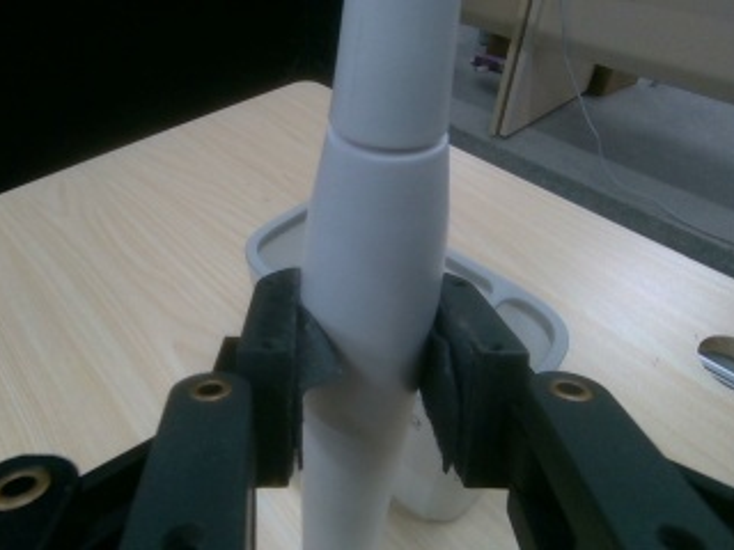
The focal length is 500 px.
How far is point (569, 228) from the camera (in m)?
0.431
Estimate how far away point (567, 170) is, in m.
1.786
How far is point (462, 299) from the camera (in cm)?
9.3
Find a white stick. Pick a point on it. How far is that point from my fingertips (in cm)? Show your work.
Where the fingertips would meet: at (352, 313), depth ≈ 11.2 cm
White stick: at (379, 200), depth ≈ 7.6 cm
Forward = object depth − fingertip depth = 7.6 − 11.2 = -3.6 cm
Right of the fingertips ≈ 0.1 cm
Down from the fingertips ≈ -2.0 cm
Distance = √(forward² + right² + down²) = √((-3.6)² + 0.1² + (-2.0)²) = 4.1 cm
